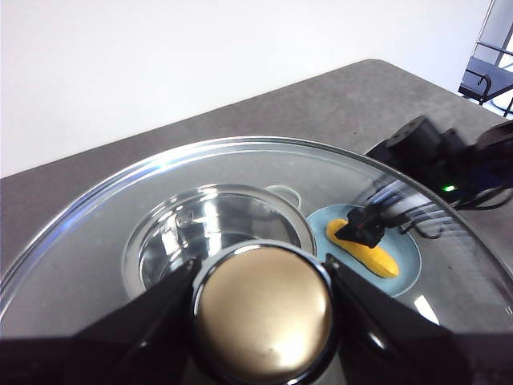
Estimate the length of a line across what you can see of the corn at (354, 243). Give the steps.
Physical size: about 13.7 cm
Edges: (328, 223), (397, 275)
Size in pixels = sqrt((397 - 328)^2 + (275 - 223)^2) = 86 px
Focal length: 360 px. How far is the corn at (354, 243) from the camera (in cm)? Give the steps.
Distance from the camera = focal length * physical size / size in pixels = 360 * 13.7 / 86 = 57.3 cm
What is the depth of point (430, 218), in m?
0.206
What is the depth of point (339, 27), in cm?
104.1
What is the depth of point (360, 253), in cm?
59.3
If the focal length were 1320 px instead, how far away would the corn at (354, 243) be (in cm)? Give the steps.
Distance from the camera = focal length * physical size / size in pixels = 1320 * 13.7 / 86 = 210.3 cm
